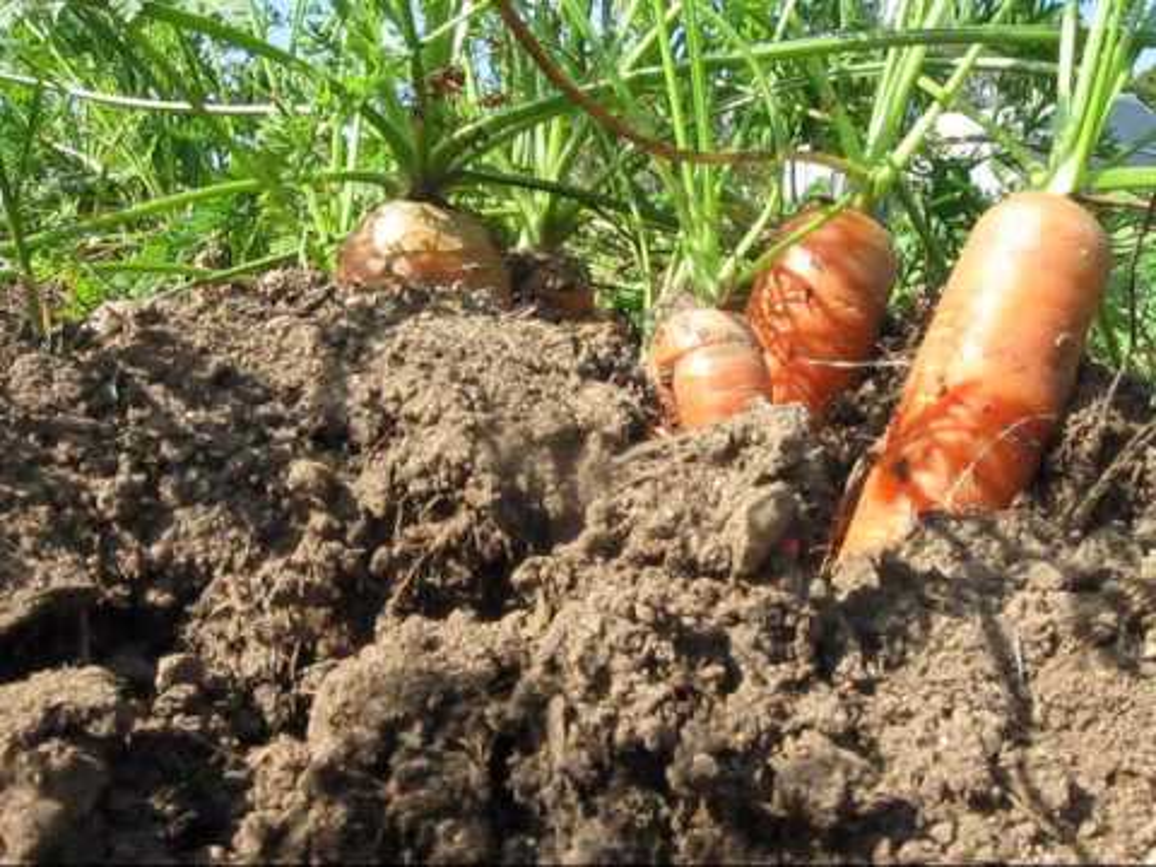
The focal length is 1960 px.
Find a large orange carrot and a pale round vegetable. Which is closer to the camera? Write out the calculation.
Large orange carrot: pixel (991, 367), depth ≈ 48.5 cm
Pale round vegetable: pixel (422, 251), depth ≈ 55.6 cm
Compare the depths: 48.5 < 55.6
Closer to the camera: large orange carrot
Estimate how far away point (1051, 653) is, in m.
0.41
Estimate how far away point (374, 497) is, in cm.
42.5
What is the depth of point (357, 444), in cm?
44.3
